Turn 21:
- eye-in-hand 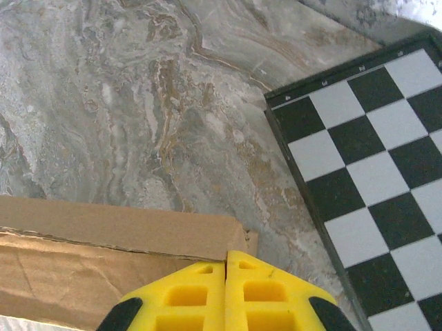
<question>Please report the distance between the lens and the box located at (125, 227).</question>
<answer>It's about 10.7 cm away.</answer>
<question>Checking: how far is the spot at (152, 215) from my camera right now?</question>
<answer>Somewhere near 11.0 cm.</answer>
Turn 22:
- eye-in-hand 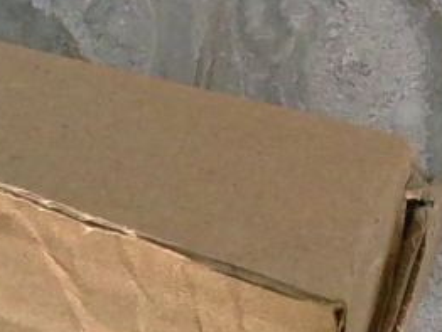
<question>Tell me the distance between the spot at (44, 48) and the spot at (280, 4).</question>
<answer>approx 12.0 cm</answer>
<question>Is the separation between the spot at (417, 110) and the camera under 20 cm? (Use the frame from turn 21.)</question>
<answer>No.</answer>
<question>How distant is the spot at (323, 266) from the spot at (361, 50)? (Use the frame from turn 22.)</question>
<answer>It comes to 20.5 cm.</answer>
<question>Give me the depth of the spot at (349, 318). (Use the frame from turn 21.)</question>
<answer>Depth: 24.8 cm.</answer>
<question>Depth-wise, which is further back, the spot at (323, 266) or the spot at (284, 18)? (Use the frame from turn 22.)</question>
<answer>The spot at (284, 18) is further.</answer>
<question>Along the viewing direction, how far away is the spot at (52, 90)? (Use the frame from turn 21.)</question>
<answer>About 37.2 cm from the camera.</answer>
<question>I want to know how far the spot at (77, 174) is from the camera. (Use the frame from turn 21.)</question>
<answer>The spot at (77, 174) sits about 33.1 cm away.</answer>
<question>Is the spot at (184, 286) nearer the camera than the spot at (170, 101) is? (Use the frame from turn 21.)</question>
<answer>Yes.</answer>
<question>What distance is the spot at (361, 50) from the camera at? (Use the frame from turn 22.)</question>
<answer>About 27.4 cm.</answer>
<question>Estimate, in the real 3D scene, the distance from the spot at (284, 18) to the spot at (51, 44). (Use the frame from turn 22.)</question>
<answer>Looks like 11.7 cm.</answer>
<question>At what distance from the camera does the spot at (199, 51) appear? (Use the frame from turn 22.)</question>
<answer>The spot at (199, 51) sits about 30.2 cm away.</answer>
